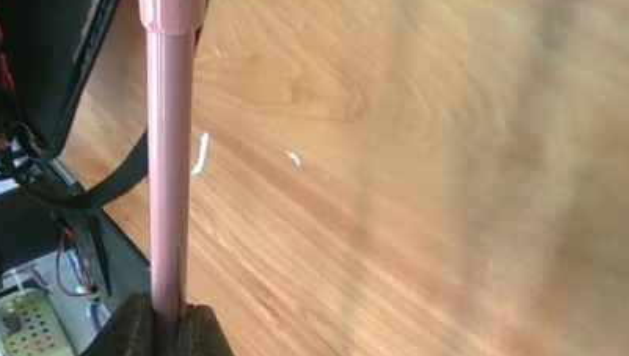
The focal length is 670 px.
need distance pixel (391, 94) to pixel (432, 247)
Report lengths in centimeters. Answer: 3.8 cm
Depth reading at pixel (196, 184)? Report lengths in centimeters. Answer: 28.2 cm
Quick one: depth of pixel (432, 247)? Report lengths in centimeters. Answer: 16.9 cm
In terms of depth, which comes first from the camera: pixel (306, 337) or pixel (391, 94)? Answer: Pixel (391, 94)
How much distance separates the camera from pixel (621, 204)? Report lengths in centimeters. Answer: 12.4 cm
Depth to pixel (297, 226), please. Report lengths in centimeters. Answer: 22.1 cm
